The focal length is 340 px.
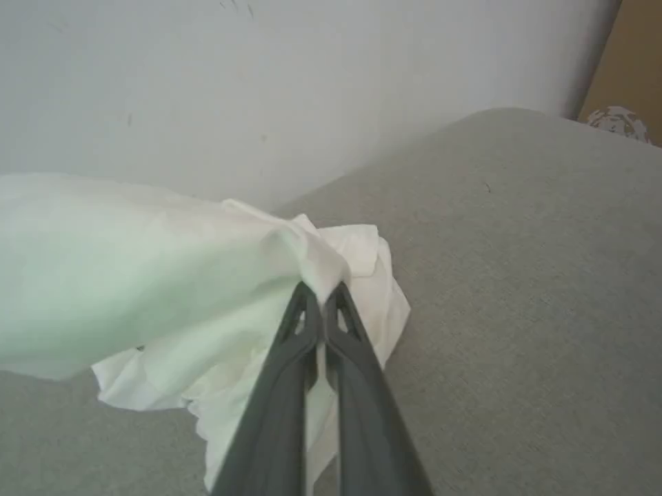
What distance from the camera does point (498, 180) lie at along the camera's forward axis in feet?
1.380

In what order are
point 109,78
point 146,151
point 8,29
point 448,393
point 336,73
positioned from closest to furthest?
1. point 448,393
2. point 8,29
3. point 109,78
4. point 146,151
5. point 336,73

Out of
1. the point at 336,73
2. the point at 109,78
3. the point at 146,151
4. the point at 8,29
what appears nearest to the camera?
the point at 8,29

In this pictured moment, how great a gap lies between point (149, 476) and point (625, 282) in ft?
1.279

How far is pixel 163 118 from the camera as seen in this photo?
0.409m

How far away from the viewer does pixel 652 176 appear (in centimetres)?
39.9

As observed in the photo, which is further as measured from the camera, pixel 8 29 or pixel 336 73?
pixel 336 73

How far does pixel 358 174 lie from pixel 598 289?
0.308 m

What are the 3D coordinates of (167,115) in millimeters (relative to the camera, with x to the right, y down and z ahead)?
(-197, -160, 408)

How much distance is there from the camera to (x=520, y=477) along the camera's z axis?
19.4cm

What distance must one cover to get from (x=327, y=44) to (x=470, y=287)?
375mm

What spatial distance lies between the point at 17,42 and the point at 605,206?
2.023ft

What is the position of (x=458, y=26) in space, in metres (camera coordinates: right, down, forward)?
(0.213, -0.370, 0.551)

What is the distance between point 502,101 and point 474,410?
2.328ft

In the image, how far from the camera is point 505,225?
0.352 metres

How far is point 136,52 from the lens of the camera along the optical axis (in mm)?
357

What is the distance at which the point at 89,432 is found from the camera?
241mm

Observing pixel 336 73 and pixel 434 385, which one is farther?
pixel 336 73

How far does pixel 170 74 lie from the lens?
1.264 ft

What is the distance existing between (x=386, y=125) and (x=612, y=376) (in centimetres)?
48.5

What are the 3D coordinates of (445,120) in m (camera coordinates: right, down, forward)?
(0.225, -0.251, 0.665)

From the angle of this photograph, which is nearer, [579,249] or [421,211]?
[579,249]

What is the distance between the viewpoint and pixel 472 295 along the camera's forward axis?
0.288 meters
